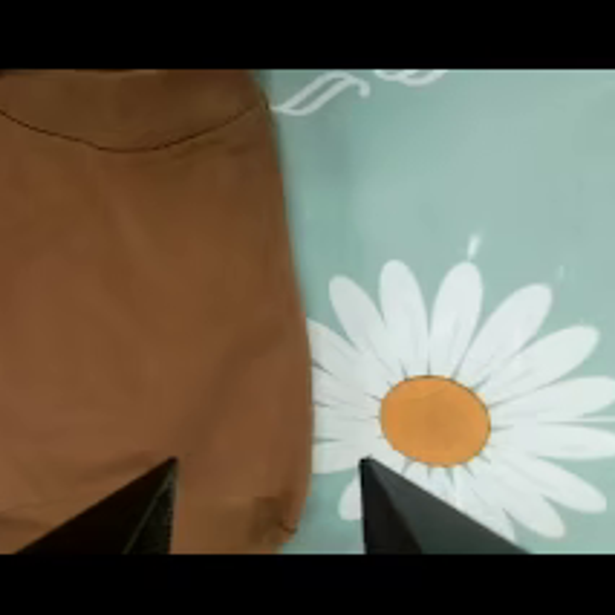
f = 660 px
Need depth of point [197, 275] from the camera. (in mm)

256 mm or so.

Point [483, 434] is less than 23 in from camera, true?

yes

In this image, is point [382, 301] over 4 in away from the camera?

yes

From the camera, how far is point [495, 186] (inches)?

It's roughly 8.4 in from the lens.

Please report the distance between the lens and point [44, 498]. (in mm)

334 mm or so.

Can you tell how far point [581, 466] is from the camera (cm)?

Point [581, 466] sits about 25.0 cm away.

